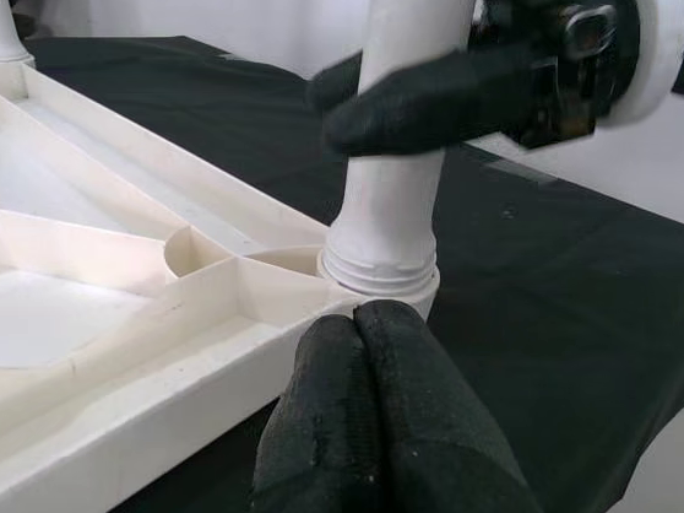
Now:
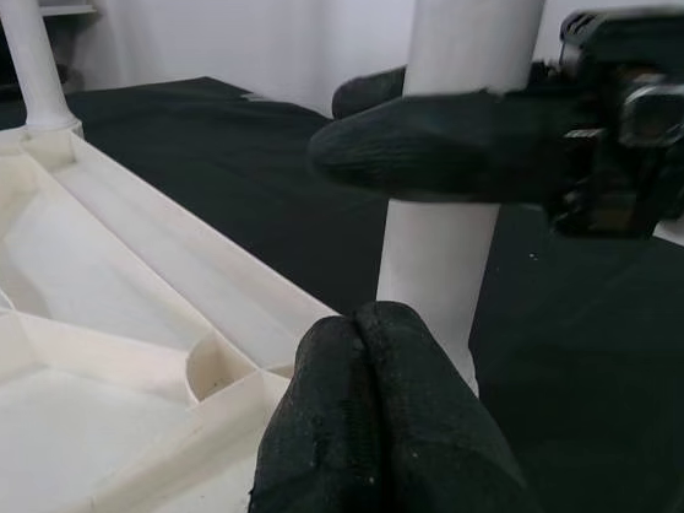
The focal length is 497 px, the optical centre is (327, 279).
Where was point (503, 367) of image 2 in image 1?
[462, 287]
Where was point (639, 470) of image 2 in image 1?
[583, 368]
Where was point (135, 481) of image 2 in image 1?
[115, 353]
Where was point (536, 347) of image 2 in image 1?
[492, 273]
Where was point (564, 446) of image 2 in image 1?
[518, 348]
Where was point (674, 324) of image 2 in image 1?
[613, 260]
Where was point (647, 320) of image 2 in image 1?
[590, 256]
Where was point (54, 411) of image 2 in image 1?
[22, 305]
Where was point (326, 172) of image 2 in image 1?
moved
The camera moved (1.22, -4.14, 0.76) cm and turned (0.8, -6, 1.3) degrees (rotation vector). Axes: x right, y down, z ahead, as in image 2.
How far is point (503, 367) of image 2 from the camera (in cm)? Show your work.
In image 1: (462, 287)
Lens distortion: small
With the camera's turn undone = (462, 287) rotated by (-0.8, 6, -1.3) degrees = (520, 291)
Parallax in y = 291 − 367 = -76 px
Pixels from centre = 291 − 279 = 12 px
Depth = (focal length × move down − pixels from centre × move ahead) ÷ parallax = (497 × (-4.14) − 12 × 0.76) ÷ (-76) = (-2057.58 − 9.12) ÷ (-76) = -2066.7 ÷ (-76) = 27.2 cm
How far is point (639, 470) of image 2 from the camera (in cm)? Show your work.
In image 1: (583, 368)
Lens distortion: small
With the camera's turn undone = (583, 368) rotated by (-0.8, 6, -1.3) degrees = (656, 374)
Parallax in y = 374 − 470 = -96 px
Pixels from centre = 374 − 279 = 95 px
Depth = (focal length × move down − pixels from centre × move ahead) ÷ parallax = (497 × (-4.14) − 95 × 0.76) ÷ (-96) = (-2057.58 − 72.2) ÷ (-96) = -2129.78 ÷ (-96) = 22.2 cm
